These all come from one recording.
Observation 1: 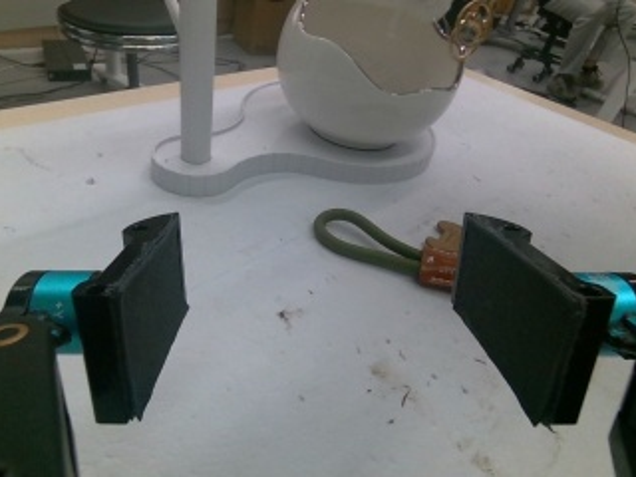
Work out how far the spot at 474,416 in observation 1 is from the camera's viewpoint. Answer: 7.5 in or so.
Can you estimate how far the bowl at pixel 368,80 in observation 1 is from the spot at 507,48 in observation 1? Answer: I'd say 162.7 in.
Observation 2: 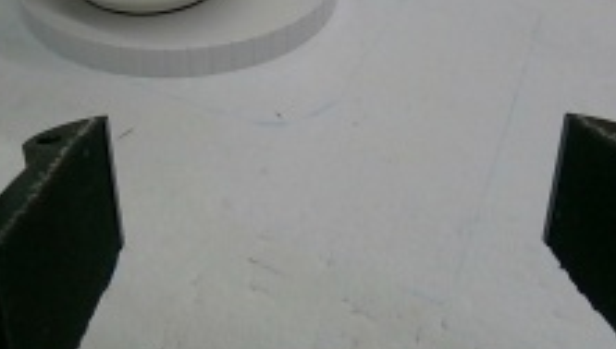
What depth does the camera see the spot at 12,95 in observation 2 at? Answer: Looks like 10.1 in.
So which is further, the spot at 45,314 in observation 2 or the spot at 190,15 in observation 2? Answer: That would be the spot at 190,15 in observation 2.
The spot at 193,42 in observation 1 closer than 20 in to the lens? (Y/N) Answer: Y.
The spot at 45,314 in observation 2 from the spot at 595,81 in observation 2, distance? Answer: That's roughly 10.8 in.
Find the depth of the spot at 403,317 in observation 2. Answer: Around 7.5 in.
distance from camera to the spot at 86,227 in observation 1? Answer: Approximately 9.1 in.
